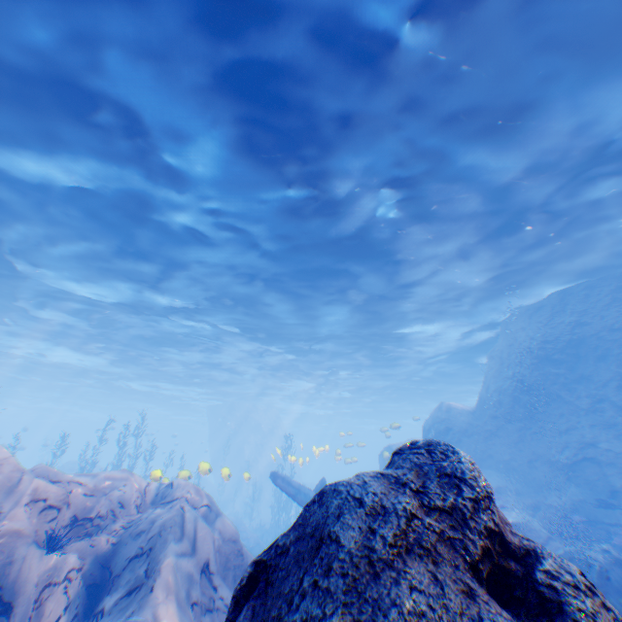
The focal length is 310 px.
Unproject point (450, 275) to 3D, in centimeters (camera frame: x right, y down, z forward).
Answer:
(645, -164, 1438)

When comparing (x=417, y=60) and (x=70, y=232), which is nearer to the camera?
(x=417, y=60)

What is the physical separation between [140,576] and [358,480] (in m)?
6.08

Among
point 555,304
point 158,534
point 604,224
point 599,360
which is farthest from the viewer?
point 555,304

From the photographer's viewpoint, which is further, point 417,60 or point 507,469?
point 507,469

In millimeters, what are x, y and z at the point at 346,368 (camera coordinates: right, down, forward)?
(3219, 5247, 28219)

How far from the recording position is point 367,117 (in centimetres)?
803

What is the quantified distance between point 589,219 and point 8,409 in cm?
8411

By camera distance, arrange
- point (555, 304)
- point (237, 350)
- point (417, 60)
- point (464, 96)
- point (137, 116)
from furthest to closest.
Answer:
point (237, 350) → point (555, 304) → point (137, 116) → point (464, 96) → point (417, 60)

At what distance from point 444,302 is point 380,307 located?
3.37m

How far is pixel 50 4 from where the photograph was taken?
6223mm

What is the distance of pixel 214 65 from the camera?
23.3 feet

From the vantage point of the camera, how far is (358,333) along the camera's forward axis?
68.4 ft

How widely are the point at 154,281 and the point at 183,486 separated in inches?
401

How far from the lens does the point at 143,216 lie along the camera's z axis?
11.5 metres

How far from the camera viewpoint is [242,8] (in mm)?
6191

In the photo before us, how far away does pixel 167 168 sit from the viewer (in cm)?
961

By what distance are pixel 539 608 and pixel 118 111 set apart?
1119cm

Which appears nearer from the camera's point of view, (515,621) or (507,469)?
(515,621)

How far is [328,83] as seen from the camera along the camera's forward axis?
24.1 ft

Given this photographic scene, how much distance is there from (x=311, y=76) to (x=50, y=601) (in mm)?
11371

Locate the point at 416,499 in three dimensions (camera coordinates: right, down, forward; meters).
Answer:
(0.65, 1.16, 1.92)

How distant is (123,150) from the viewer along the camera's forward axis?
9078 millimetres
